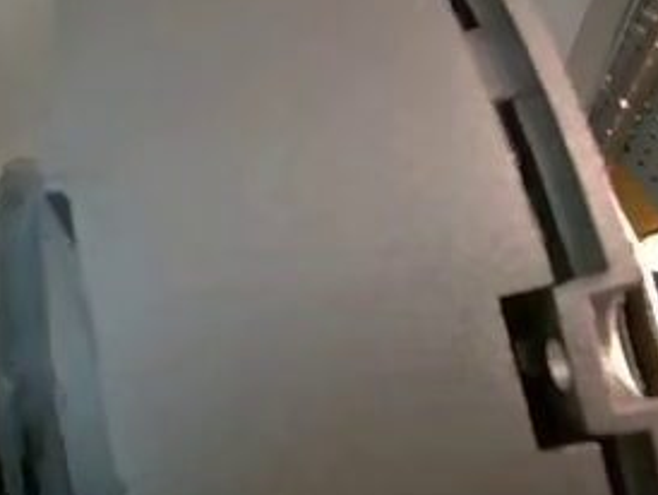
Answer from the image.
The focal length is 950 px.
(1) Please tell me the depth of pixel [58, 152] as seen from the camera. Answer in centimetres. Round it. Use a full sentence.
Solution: In this image, the depth of pixel [58, 152] is roughly 7 centimetres.
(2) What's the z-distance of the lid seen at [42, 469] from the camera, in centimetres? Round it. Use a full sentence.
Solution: From the viewpoint of this photo, the lid seen at [42, 469] is 7 centimetres away.
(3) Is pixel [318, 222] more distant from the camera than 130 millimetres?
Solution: Nope
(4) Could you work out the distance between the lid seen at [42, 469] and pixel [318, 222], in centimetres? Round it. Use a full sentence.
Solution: The distance from the lid seen at [42, 469] to pixel [318, 222] is 3 centimetres.
